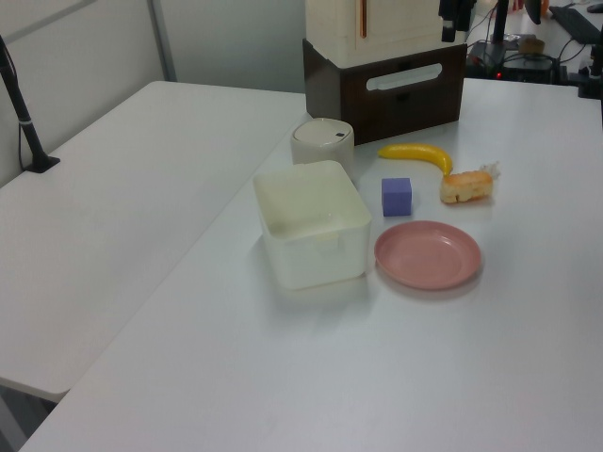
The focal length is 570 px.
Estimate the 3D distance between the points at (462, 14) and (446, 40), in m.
0.10
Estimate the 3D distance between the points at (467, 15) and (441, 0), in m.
0.12
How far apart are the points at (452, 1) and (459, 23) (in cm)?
12.9
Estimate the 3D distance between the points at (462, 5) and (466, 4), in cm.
8.9
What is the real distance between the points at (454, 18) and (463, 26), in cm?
10.6
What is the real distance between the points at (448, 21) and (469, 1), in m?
0.09
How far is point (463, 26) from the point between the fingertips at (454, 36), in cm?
4.5
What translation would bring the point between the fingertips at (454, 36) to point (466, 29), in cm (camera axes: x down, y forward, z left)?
-2.1, 2.7, -2.9
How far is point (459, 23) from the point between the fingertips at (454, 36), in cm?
4.6
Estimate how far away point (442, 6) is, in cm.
94.0
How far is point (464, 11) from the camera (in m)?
1.04
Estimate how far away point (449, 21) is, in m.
0.96
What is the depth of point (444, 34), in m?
0.98
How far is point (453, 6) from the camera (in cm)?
93.2
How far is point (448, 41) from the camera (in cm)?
98.5
